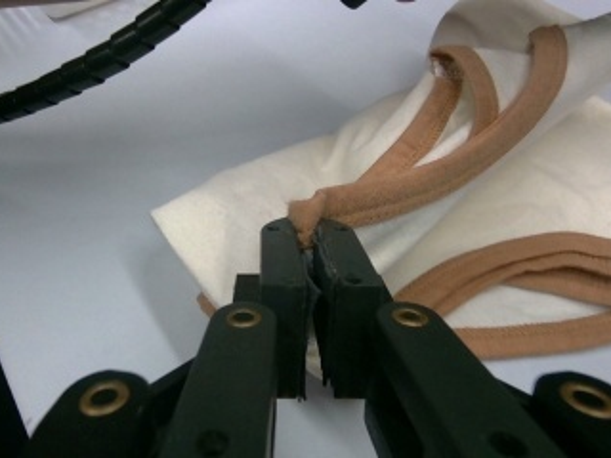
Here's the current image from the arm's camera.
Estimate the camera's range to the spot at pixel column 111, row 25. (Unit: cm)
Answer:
Somewhere near 26.3 centimeters.
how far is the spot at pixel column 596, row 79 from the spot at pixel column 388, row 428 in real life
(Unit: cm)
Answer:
They're about 18.2 centimeters apart.
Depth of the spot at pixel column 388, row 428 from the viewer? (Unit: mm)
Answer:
Approximately 70 millimeters.
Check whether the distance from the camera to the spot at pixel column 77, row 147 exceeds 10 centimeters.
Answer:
Yes.
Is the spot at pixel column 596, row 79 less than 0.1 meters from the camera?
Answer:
No.
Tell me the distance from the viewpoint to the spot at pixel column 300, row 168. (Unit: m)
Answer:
Roughly 0.185 meters.
